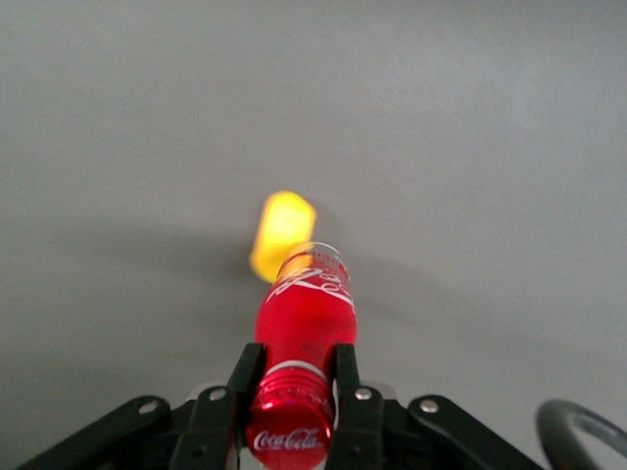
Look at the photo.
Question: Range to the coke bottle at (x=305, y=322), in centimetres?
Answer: 14.8

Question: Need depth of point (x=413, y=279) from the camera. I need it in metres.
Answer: 0.363

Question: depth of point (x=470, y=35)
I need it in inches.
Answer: 12.6

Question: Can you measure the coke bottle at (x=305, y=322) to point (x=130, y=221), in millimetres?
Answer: 277

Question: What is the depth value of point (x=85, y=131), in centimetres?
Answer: 34.4

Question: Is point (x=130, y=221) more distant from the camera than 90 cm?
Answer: Nope.

